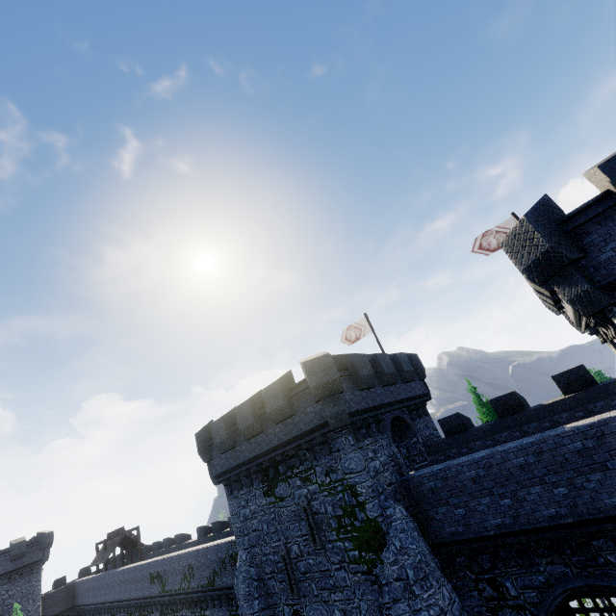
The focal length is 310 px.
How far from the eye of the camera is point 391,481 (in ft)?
45.5

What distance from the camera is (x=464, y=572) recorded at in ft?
41.5

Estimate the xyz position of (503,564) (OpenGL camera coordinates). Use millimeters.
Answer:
(7457, -9766, -11727)

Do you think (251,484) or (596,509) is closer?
(596,509)

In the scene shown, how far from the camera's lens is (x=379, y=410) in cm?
1573

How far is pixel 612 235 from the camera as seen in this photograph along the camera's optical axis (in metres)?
8.09

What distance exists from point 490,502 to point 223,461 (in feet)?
44.0

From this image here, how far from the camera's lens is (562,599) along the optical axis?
34.4 feet

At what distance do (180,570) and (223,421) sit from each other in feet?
57.6

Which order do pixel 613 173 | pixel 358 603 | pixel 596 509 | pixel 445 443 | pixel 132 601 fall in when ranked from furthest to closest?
pixel 132 601
pixel 445 443
pixel 358 603
pixel 596 509
pixel 613 173

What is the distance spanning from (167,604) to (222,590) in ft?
32.2

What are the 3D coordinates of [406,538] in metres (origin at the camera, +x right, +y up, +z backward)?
(3.77, -8.81, -11.77)

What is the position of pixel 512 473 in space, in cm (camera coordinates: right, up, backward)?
(768, -620, -1157)

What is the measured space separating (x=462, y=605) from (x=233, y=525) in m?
11.6

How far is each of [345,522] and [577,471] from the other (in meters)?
8.66

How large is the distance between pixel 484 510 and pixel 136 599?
35225mm

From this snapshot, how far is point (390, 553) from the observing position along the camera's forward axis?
1159cm

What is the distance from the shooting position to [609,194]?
8.27 metres

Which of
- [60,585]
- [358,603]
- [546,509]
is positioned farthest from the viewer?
[60,585]

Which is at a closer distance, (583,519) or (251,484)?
(583,519)

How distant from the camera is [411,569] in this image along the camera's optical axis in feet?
36.5

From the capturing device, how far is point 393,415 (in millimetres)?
16906

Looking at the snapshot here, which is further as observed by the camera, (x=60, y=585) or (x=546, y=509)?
(x=60, y=585)
